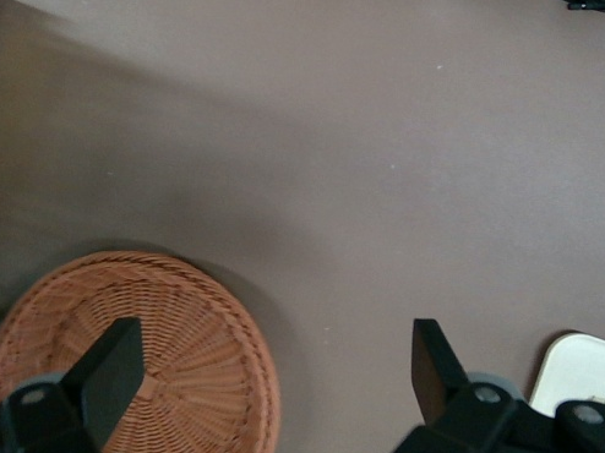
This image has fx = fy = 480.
Centering the claw on the basket at <165, 363> means moving it 0.142 metres left and 0.196 metres down.
The along-axis distance from the fingertips to the basket at <165, 363> works out to 0.298 metres.
